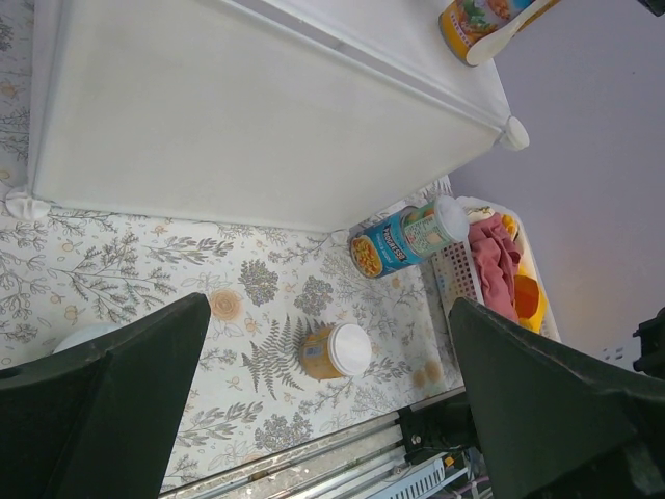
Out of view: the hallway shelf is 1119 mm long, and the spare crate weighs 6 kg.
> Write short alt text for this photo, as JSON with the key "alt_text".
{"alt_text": "Gripper view of containers on a patterned surface, near a white box-like structure and a basket of cloths"}
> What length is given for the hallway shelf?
1119 mm
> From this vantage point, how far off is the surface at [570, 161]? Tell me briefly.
Estimated at 81.3 centimetres.
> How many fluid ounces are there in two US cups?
Two US cups hold 16 US fluid ounces.
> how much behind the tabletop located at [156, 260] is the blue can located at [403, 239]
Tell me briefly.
That's about 12.0 centimetres.
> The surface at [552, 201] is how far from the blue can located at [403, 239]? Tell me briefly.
They're about 45.4 centimetres apart.
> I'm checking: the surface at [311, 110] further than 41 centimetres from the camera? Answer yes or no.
no
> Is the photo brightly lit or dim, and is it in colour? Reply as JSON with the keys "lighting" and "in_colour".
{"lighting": "somewhat dim", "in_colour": true}
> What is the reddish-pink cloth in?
The reddish-pink cloth is in a pale basket with holes in its side.
